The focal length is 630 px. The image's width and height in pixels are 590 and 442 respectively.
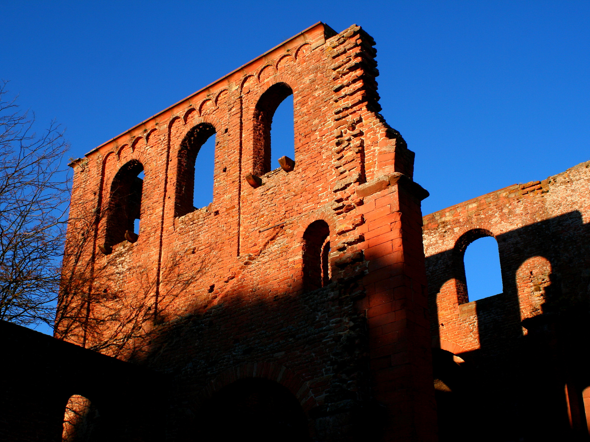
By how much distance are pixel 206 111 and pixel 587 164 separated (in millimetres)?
9336

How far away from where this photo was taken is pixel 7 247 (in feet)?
33.2

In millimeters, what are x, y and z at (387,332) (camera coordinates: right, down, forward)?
(1251, 1505, 8462)

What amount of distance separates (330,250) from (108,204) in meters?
6.91

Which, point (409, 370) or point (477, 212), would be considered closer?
point (409, 370)

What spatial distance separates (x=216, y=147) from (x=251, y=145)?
40.3 inches

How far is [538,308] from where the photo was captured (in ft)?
48.6

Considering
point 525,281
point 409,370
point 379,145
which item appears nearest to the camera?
point 409,370

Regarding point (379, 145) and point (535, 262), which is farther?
point (535, 262)

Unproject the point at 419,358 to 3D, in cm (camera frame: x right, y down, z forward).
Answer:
(164, 182, 831)

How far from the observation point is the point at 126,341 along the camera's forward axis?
1195 centimetres

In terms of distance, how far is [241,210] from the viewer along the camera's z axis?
11.5m

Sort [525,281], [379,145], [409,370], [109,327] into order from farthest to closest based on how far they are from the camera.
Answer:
[525,281], [109,327], [379,145], [409,370]

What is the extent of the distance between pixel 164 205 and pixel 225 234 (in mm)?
2295

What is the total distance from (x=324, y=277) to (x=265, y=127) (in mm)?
4161

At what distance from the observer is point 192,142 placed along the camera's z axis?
13.8 metres

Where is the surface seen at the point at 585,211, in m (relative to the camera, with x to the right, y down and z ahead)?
(6.91, -0.23, 15.04)

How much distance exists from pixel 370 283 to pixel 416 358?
49.7 inches

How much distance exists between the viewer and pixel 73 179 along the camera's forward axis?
15899 millimetres

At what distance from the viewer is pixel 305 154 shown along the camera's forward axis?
10903mm

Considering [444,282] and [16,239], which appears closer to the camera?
[16,239]

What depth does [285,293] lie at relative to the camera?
9952 millimetres

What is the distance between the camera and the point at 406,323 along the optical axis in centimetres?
833
